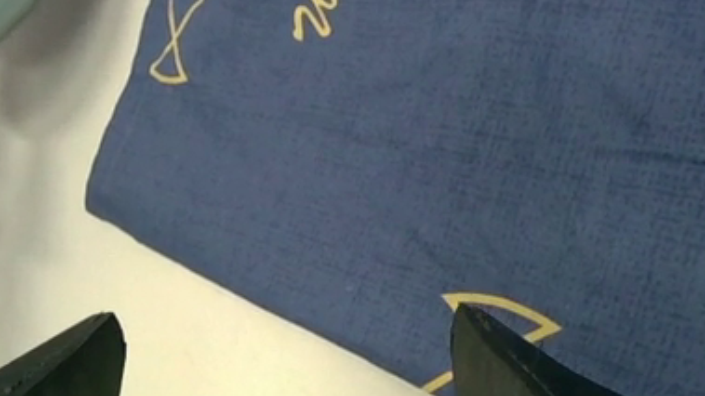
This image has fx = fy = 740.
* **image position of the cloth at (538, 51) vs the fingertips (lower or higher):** higher
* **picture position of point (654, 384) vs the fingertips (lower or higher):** lower
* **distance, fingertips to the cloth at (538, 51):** 185 millimetres
